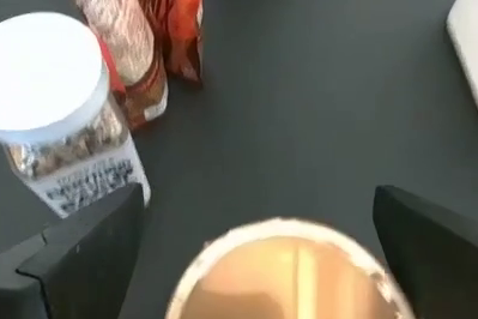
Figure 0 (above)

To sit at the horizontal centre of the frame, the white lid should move right.
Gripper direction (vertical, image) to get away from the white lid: down.
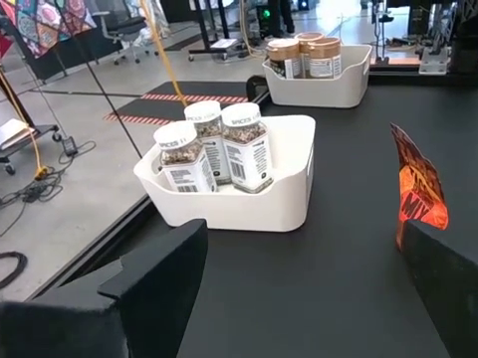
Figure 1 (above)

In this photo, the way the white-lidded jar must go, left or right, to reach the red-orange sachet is right.
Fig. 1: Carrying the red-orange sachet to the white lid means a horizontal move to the left in the frame.
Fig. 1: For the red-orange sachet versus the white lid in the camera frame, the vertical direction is down.
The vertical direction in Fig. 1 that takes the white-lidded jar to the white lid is up.
